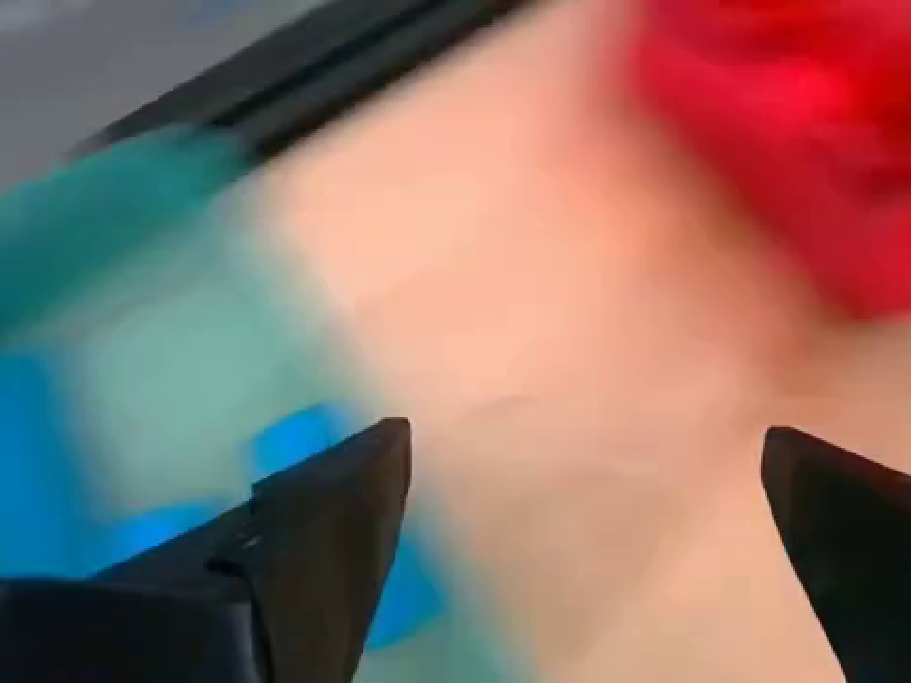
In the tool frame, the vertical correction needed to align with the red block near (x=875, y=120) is 6 cm up.
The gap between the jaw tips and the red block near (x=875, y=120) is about 21 cm.
